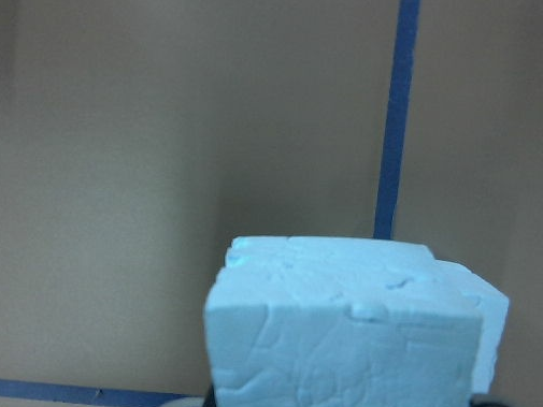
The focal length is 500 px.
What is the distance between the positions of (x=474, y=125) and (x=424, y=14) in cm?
5.8

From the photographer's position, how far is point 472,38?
0.233m

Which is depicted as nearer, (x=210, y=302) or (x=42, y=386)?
(x=210, y=302)

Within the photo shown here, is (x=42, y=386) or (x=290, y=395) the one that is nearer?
(x=290, y=395)

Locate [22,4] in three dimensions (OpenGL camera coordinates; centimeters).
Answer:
(-12.2, 9.7, -24.5)

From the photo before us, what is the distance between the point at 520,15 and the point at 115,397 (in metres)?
0.280

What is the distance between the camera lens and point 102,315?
10.34 inches

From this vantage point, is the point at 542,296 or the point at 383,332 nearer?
the point at 383,332

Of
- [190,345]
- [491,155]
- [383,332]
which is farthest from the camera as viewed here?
[190,345]

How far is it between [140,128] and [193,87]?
0.033 meters

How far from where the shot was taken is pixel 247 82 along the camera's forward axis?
24.3 cm

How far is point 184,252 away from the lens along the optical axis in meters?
0.256

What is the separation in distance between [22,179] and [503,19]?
0.250m

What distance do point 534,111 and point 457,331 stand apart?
16.5 centimetres

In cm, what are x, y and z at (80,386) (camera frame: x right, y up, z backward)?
(-10.1, -9.6, -26.8)

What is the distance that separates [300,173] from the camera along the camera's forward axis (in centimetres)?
24.7

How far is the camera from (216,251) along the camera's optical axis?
25.5 centimetres

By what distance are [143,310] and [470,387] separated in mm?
184

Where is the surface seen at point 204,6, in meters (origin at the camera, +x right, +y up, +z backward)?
(-0.032, 0.095, -0.240)

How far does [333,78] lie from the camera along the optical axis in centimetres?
24.0

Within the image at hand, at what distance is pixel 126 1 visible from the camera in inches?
9.51

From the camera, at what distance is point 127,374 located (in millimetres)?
266

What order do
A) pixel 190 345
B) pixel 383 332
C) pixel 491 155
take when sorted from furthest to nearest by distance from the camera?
pixel 190 345, pixel 491 155, pixel 383 332
